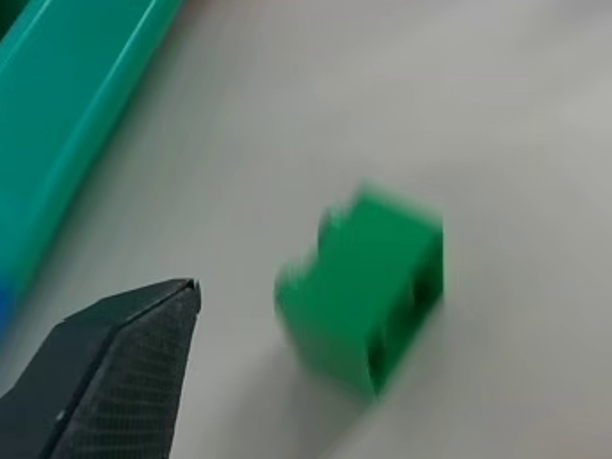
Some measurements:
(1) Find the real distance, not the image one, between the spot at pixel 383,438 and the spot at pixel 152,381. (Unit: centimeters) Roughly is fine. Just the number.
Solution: 8
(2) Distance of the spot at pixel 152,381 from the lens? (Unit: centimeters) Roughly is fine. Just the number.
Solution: 9
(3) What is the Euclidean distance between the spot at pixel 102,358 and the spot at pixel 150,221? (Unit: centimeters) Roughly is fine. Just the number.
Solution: 13
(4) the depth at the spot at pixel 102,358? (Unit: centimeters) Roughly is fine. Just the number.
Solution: 7
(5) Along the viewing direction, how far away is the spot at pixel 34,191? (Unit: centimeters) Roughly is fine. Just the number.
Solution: 17
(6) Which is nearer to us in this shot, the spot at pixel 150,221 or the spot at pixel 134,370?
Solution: spot at pixel 134,370
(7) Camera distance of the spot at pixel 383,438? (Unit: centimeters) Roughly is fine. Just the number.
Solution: 15
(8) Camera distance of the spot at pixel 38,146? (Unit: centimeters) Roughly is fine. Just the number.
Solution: 18
